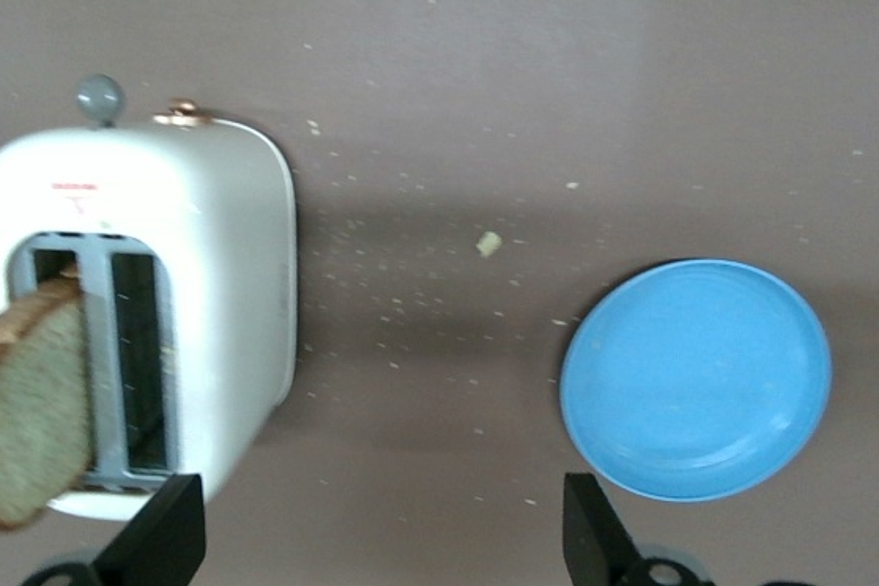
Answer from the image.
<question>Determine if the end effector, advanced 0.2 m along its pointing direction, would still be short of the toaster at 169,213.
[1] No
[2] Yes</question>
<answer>1</answer>
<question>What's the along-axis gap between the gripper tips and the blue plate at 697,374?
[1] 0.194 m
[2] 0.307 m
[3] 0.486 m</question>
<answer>2</answer>
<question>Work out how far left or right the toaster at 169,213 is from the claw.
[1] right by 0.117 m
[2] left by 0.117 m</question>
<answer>2</answer>
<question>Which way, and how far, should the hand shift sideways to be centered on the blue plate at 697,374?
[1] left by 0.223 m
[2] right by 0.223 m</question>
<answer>2</answer>
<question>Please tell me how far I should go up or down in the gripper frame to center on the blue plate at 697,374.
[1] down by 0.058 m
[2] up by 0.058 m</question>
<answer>1</answer>
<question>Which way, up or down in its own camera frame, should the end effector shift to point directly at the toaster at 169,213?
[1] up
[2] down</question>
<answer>1</answer>
